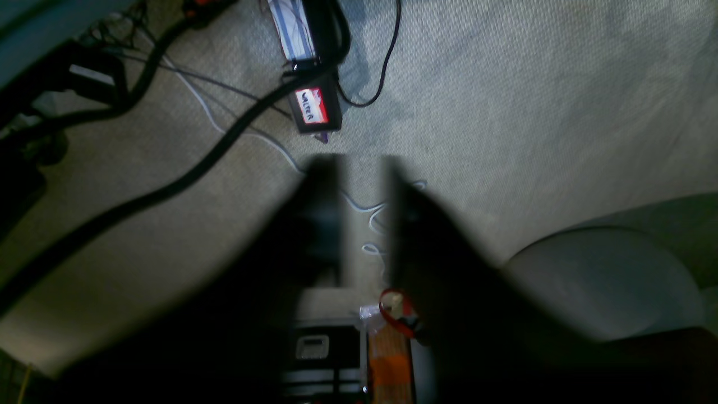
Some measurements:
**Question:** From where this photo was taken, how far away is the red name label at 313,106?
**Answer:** Roughly 563 mm.

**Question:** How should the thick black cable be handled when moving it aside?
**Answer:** Lift it gently without tugging, so nothing attached to it gets pulled.

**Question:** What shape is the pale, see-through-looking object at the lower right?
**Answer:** Rounded

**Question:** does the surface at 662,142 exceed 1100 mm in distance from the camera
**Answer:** No.

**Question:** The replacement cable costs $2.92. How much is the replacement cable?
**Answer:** $2.92

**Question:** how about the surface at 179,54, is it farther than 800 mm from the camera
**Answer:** No.

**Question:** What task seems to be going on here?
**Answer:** Unclear, perhaps reaching over a cluttered work surface

